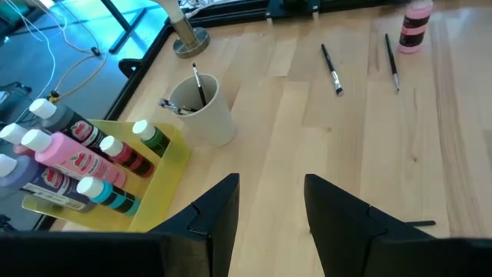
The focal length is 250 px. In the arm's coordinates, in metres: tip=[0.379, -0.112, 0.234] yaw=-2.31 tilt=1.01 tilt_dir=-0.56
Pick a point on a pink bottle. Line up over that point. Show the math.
Pink bottle: at (62, 154)
Going straight down, the gripper lands at: (310, 271)
Offset right in the picture ≈ -0.324 m
Offset up in the picture ≈ 0.146 m
Picture right, in the arm's axes = (cos(yaw), sin(yaw)) = (cos(-2.31), sin(-2.31)) = (-0.674, -0.739)
Picture up, in the arm's axes = (-sin(yaw), cos(yaw)) = (0.739, -0.674)
Move = offset right · picture right + offset up · picture up = -0.324 · (-0.674, -0.739) + 0.146 · (0.739, -0.674) = (0.326, 0.141) m
New position = tip + move = (0.379, -0.112) + (0.326, 0.141) = (0.705, 0.029) m
Distance to move = √(0.326² + 0.141²) = 0.355 m
Lined up before the move (within 0.02 m)? 0.355 ≥ 0.02, so no
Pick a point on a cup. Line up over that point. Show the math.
Cup: at (209, 121)
Going straight down, the gripper lands at: (310, 271)
Offset right in the picture ≈ -0.115 m
Offset up in the picture ≈ 0.193 m
Picture right, in the arm's axes = (cos(yaw), sin(yaw)) = (cos(-2.31), sin(-2.31)) = (-0.674, -0.739)
Picture up, in the arm's axes = (-sin(yaw), cos(yaw)) = (0.739, -0.674)
Move = offset right · picture right + offset up · picture up = -0.115 · (-0.674, -0.739) + 0.193 · (0.739, -0.674) = (0.220, -0.045) m
New position = tip + move = (0.379, -0.112) + (0.220, -0.045) = (0.599, -0.157) m
Distance to move = √(0.220² + (-0.045)²) = 0.225 m
Lined up before the move (within 0.02 m)? 0.225 ≥ 0.02, so no
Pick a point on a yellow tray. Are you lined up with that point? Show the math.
Yellow tray: at (154, 188)
Going straight down, the gripper lands at: (310, 271)
Offset right in the picture ≈ -0.207 m
Offset up in the picture ≈ 0.109 m
Picture right, in the arm's axes = (cos(yaw), sin(yaw)) = (cos(-2.31), sin(-2.31)) = (-0.674, -0.739)
Picture up, in the arm's axes = (-sin(yaw), cos(yaw)) = (0.739, -0.674)
Move = offset right · picture right + offset up · picture up = -0.207 · (-0.674, -0.739) + 0.109 · (0.739, -0.674) = (0.220, 0.080) m
New position = tip + move = (0.379, -0.112) + (0.220, 0.080) = (0.599, -0.032) m
Distance to move = √(0.220² + 0.080²) = 0.234 m
Lined up (within 0.02 m)? 0.234 ≥ 0.02, so no
